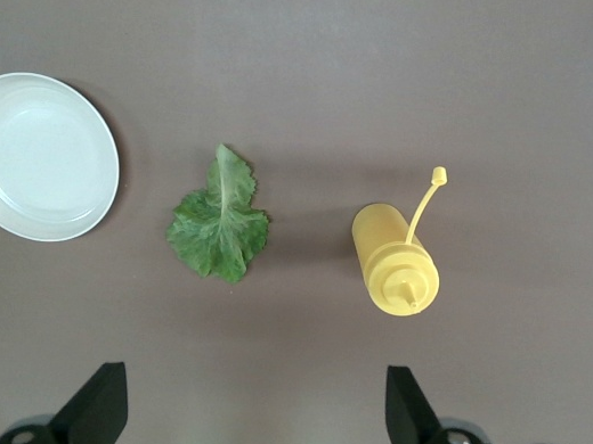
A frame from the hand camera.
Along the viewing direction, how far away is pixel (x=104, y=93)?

It's about 50.5 centimeters away.

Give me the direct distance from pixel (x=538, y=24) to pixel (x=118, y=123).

Roughly 48.0 centimeters in a straight line.

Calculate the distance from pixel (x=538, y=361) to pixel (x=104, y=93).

64.2 centimeters or so.

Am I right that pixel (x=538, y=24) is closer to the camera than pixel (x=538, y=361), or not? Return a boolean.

true

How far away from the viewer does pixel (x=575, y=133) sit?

49.8 centimeters or so.

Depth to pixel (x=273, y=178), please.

The camera is 52.7 centimeters from pixel (x=273, y=178).

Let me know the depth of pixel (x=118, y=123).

Pixel (x=118, y=123) sits about 51.4 centimeters away.

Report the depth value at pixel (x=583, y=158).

About 50.5 centimeters.

